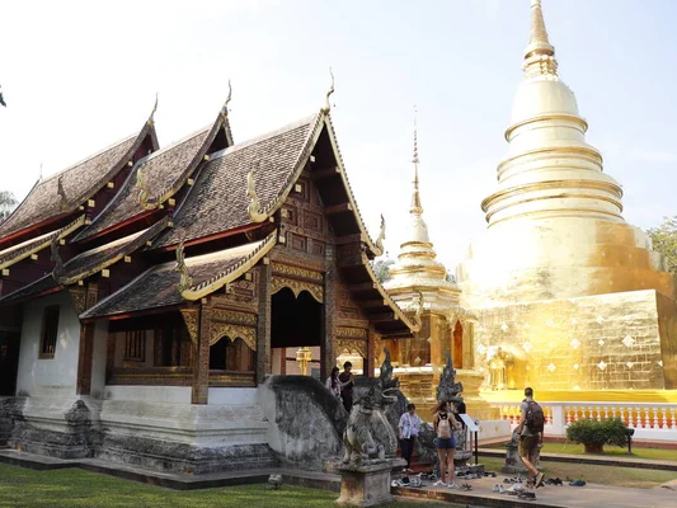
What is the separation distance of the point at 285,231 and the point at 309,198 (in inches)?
47.1

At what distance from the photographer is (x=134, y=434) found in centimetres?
1094

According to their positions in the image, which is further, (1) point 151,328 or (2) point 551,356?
(2) point 551,356

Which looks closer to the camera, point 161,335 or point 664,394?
point 161,335

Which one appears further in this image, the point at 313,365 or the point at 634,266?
the point at 313,365

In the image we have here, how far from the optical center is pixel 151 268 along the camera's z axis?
12.3m

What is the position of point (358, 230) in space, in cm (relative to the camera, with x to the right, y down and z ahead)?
(38, -44, 1239)

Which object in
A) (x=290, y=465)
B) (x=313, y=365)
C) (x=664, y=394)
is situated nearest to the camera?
(x=290, y=465)

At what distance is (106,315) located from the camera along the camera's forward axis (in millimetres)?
10896

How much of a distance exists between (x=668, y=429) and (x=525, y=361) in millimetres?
5977

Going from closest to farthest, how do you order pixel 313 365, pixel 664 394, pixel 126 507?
pixel 126 507
pixel 664 394
pixel 313 365

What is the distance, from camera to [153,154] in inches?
648

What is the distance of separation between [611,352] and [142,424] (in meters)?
15.0

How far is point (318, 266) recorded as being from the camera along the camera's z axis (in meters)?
12.1

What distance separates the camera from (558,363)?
2108 centimetres

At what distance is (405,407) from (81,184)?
1026 cm

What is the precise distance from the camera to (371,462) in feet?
26.5

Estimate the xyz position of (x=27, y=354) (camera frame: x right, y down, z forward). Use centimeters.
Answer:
(-644, 209, 1354)

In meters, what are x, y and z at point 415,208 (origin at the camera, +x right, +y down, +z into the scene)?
(2.69, -1.57, 22.86)

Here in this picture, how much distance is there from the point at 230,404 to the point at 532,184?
57.4 ft

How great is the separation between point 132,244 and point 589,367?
14.9 m

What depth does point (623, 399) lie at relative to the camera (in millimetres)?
18587

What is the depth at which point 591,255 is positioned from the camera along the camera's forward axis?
22.7 meters
